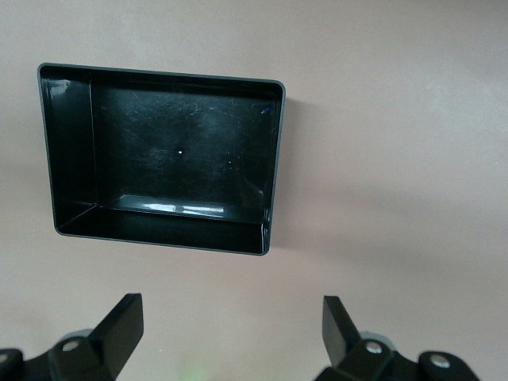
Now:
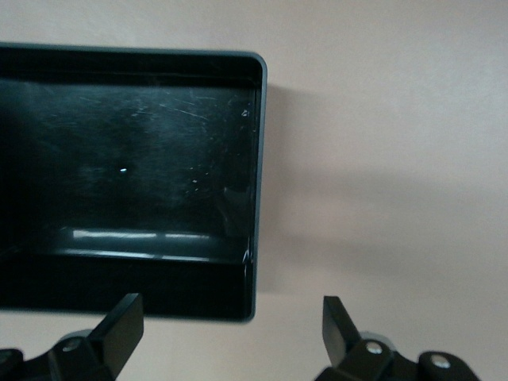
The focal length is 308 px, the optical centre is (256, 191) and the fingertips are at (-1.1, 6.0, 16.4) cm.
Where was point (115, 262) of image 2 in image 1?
[170, 217]
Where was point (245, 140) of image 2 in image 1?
[267, 135]
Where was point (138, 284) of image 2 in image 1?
[186, 231]
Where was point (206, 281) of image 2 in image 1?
[235, 232]
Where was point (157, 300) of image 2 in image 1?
[200, 239]
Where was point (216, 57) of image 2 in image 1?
[251, 82]
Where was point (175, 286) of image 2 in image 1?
[214, 233]
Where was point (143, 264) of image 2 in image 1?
[189, 219]
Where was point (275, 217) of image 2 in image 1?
[285, 191]
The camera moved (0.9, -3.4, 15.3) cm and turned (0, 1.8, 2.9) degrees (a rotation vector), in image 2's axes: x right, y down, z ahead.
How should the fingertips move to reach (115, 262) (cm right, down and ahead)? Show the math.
In image 1: (170, 217)
Lens distortion: small
Without the rotation = (170, 217) rotated by (0, -1.8, -2.9) degrees = (161, 222)
Disparity in x = 161 - 115 = 46 px
Pixels from centre = 161 - 256 = -95 px
Depth = (focal length * move right - pixels from centre * move ahead) / disparity = (308 * 0.9 - (-95) * 15.3) / 46 = (277.2 - (-1453.5)) / 46 = 1730.7 / 46 = 37.6 cm
Right of the camera = (x - centre x) * depth / focal length = (115 - 256) * 37.6 / 308 = -17.2 cm
Down from the camera = (y - centre y) * depth / focal length = (262 - 191) * 37.6 / 308 = 8.7 cm
From the fingertips = (right, down, depth) - fingertips = (-17.2, 8.7, 37.6) - (-1.1, 6.0, 16.4) = (-16.1, 2.7, 21.2) cm
Between the fingers? no
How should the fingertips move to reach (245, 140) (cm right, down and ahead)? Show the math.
In image 1: (267, 135)
Lens distortion: small
Without the rotation = (267, 135) rotated by (0, -1.8, -2.9) degrees = (254, 135)
Disparity in x = 254 - 245 = 9 px, too small to triangulate
Depth by eye ≈ 34.6 cm
Right of the camera = (x - centre x) * depth / focal length = (245 - 256) * 34.6 / 308 = -1.2 cm
Down from the camera = (y - centre y) * depth / focal length = (140 - 191) * 34.6 / 308 = -5.7 cm
From the fingertips = (right, down, depth) - fingertips = (-1.2, -5.7, 34.6) - (-1.1, 6.0, 16.4) = (-0.1, -11.7, 18.2) cm
Between the fingers? no
